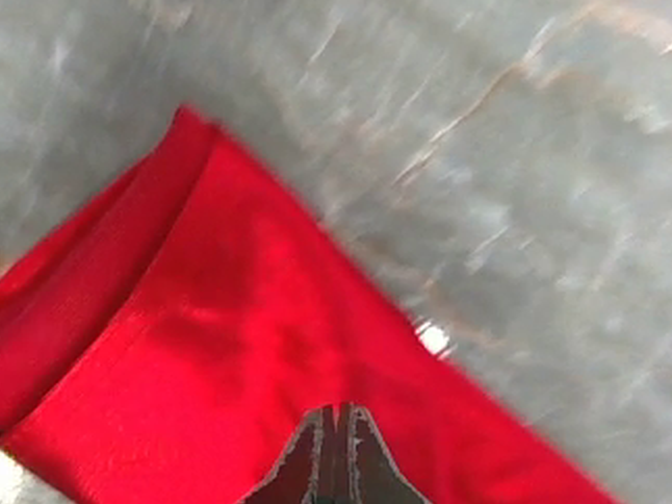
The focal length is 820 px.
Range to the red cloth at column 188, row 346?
Approximately 7.7 inches
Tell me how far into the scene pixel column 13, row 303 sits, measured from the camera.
Approximately 7.1 inches
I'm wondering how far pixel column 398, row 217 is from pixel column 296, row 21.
Approximately 2.1 inches
